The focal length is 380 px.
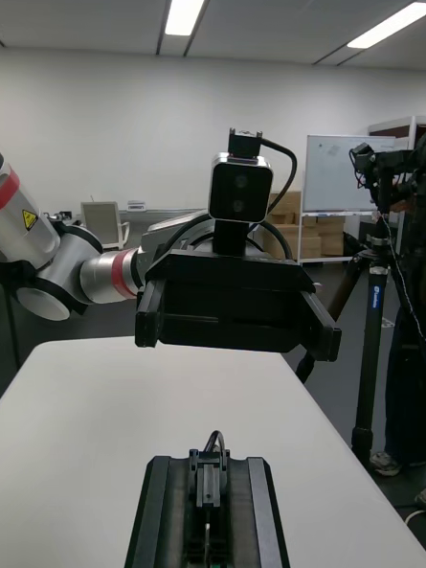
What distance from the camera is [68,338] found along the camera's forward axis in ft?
9.919

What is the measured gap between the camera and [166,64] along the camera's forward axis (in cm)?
472.4

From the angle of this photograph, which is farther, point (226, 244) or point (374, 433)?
point (374, 433)

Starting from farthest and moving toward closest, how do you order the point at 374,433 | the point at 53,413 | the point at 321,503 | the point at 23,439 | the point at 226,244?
the point at 374,433, the point at 53,413, the point at 23,439, the point at 321,503, the point at 226,244

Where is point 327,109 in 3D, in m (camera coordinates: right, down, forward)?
(1.591, -2.417, 5.191)

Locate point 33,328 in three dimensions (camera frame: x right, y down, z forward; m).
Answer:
(-1.543, 0.378, 3.211)

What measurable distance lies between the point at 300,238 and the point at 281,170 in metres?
0.985

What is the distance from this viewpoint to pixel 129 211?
5.010m

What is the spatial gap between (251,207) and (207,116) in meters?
5.171

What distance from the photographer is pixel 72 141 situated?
15.520 ft

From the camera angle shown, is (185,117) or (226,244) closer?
(226,244)

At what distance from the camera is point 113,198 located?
4.966 meters

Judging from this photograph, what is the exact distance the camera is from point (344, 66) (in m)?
5.112

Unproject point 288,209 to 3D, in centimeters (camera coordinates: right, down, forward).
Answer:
(103.4, -102.3, 515.6)

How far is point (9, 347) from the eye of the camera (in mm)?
2834

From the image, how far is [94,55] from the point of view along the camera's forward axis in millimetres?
4578

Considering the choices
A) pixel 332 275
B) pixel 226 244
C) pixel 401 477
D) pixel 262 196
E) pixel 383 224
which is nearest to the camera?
pixel 262 196

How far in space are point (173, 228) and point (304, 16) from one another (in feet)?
14.191

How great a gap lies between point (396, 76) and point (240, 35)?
8.234ft

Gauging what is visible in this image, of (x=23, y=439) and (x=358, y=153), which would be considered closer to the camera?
(x=23, y=439)

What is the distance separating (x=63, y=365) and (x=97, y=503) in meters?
0.510

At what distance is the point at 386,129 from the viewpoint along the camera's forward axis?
519.6 cm

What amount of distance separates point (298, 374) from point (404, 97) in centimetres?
553.0
